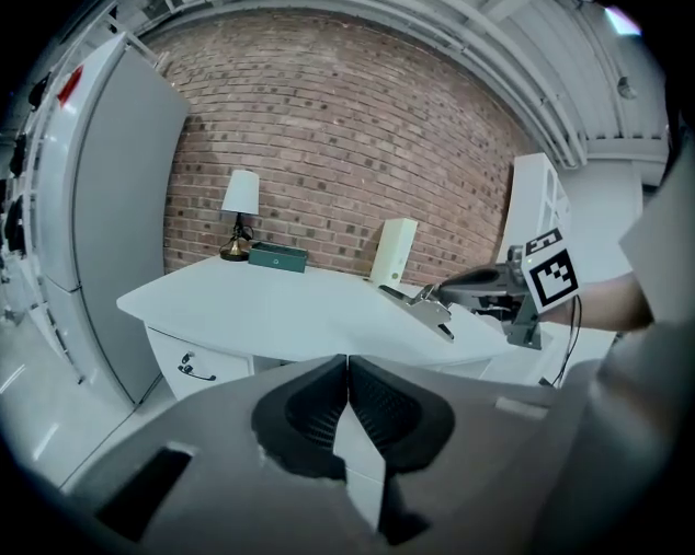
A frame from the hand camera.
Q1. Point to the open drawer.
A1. No open drawer visible.

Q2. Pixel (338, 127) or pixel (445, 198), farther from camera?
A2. pixel (445, 198)

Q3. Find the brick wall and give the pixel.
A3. (357, 128)

